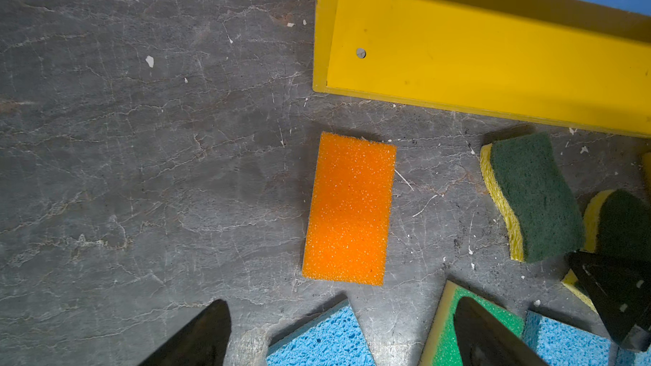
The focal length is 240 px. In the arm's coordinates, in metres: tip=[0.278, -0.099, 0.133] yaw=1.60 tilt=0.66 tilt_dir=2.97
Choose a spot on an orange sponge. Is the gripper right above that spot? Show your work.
Orange sponge: pixel (349, 209)
Spot straight below the gripper: (324, 269)
Offset right in the image ~ 0.021 m
Offset up in the image ~ 0.045 m
Image right, in the arm's axes = (cos(yaw), sin(yaw)) = (cos(1.60), sin(1.60)) = (-0.029, 1.000)
Image up, in the arm's axes = (-sin(yaw), cos(yaw)) = (-1.000, -0.029)
Move = offset right * image right + offset up * image up = 0.021 * (-0.029, 1.000) + 0.045 * (-1.000, -0.029) = (-0.046, 0.020) m
New position = tip + move = (0.278, -0.099) + (-0.046, 0.020) = (0.232, -0.079) m
Length of the move = sqrt((-0.046)**2 + 0.020**2) = 0.050 m
Lined up (within 0.02 m)? 0.050 >= 0.02, so no
